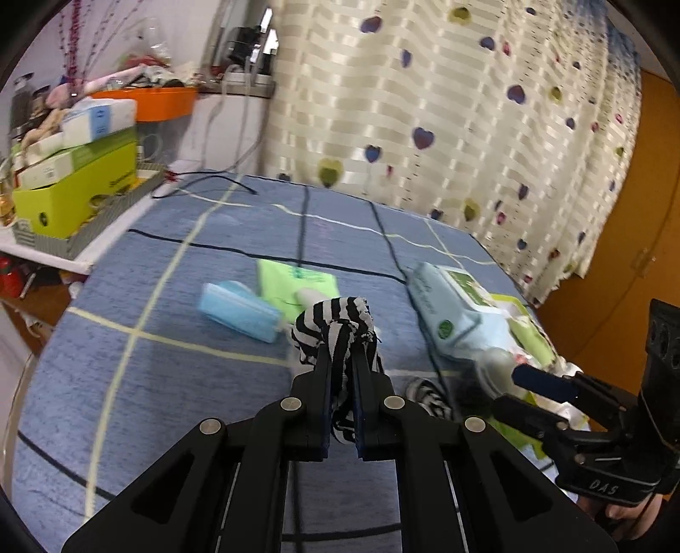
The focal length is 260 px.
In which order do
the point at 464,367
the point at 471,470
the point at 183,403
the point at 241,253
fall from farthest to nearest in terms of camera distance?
1. the point at 241,253
2. the point at 464,367
3. the point at 183,403
4. the point at 471,470

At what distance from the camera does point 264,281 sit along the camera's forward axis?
0.286 metres

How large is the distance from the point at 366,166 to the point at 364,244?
257 millimetres

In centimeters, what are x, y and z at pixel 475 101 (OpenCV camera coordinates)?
(36.0, -48.0, 48.8)

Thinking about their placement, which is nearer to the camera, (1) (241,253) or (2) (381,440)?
(2) (381,440)

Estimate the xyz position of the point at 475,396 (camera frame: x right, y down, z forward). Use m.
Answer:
(0.154, 0.124, 0.244)

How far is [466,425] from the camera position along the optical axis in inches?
2.48

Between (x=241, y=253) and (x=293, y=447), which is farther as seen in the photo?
(x=241, y=253)

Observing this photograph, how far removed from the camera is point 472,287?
31.5 cm

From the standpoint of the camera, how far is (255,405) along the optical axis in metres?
0.192

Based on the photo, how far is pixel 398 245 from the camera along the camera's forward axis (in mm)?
489

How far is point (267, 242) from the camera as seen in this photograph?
369mm

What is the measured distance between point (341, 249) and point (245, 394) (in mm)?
277

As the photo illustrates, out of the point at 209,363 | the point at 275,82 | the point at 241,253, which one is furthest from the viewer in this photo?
the point at 275,82

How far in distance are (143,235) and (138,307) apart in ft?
0.456

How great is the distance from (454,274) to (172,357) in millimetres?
348

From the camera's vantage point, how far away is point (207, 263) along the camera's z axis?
299 millimetres

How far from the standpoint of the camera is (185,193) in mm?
413

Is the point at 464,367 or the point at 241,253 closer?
the point at 464,367

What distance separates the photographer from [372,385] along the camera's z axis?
8.8 cm

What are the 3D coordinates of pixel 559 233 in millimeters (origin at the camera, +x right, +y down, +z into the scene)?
(888, -206, 748)

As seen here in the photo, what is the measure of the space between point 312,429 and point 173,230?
367mm

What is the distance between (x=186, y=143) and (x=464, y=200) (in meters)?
0.856
